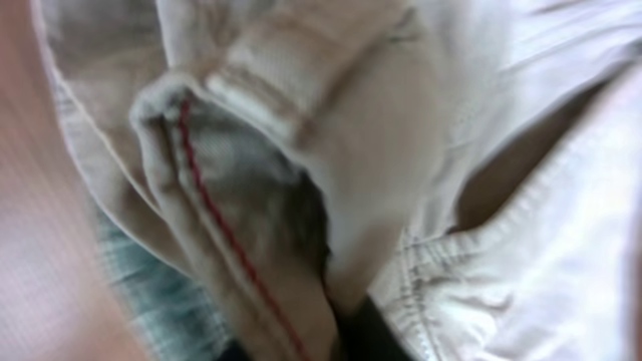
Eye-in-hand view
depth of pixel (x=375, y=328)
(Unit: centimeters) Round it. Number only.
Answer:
7
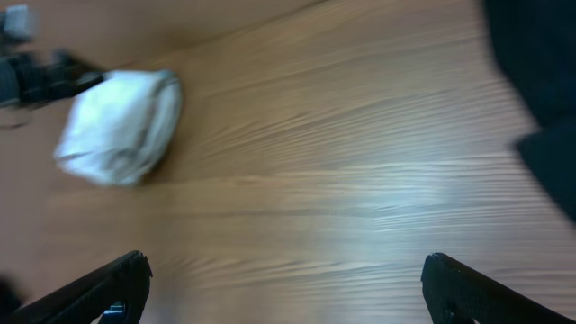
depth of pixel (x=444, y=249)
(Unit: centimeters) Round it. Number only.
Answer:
44
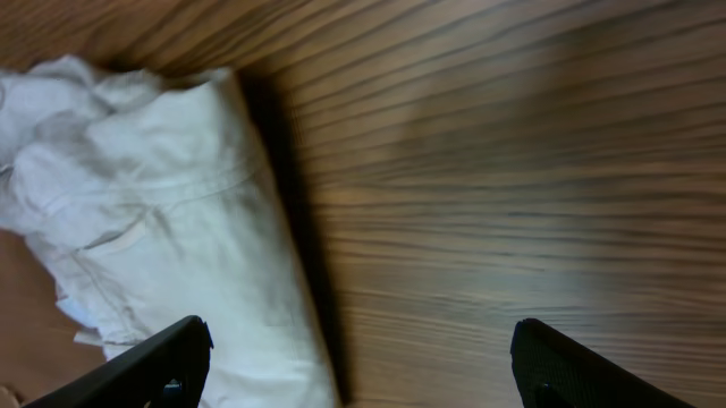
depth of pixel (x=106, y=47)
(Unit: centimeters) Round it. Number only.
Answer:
23
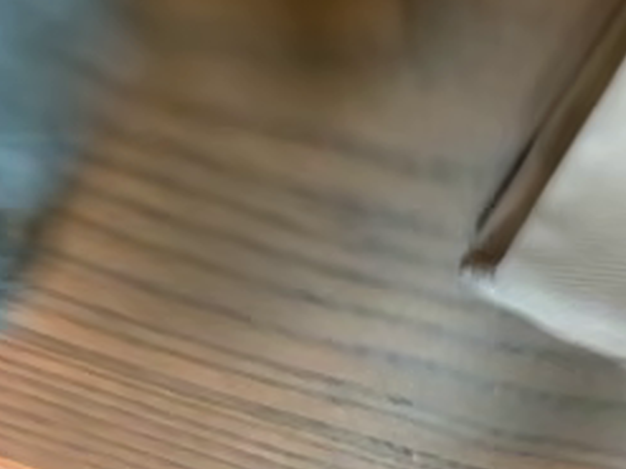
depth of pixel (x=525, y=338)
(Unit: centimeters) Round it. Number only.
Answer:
12
